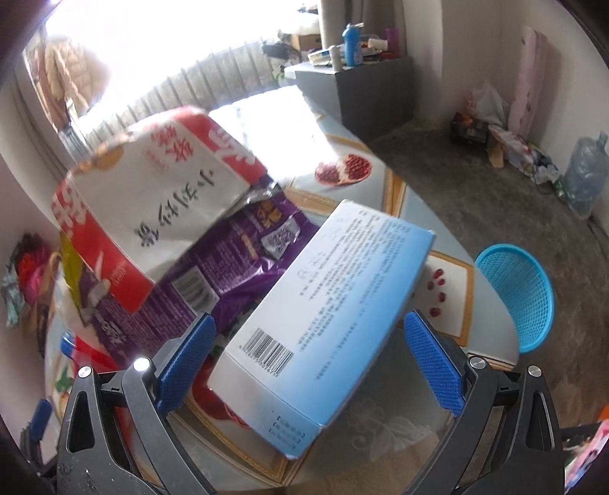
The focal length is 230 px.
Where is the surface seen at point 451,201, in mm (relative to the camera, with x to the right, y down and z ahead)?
(542, -194, 777)

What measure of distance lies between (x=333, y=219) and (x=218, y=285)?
100mm

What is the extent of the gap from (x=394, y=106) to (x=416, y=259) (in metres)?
1.171

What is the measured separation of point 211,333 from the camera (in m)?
0.103

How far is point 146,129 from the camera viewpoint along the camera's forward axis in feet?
0.542

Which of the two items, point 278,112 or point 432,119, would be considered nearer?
point 278,112

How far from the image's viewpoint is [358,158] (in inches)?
10.52

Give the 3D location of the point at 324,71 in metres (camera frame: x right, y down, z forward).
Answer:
(0.051, -0.721, 0.735)

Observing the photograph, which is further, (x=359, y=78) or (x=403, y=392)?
(x=359, y=78)

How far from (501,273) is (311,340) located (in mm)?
611

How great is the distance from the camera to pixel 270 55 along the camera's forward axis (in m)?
1.252

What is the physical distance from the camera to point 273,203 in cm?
20.4

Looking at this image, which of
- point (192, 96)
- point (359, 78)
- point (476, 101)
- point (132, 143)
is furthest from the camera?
point (192, 96)

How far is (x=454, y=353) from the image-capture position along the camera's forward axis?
0.070 m

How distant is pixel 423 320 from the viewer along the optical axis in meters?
0.092

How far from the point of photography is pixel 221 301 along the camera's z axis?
16.3 centimetres

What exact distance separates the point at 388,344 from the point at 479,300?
0.279 feet

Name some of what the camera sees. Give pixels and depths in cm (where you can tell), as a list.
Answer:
- dark cabinet [365, 91]: 81.4 cm
- blue bottle [351, 43]
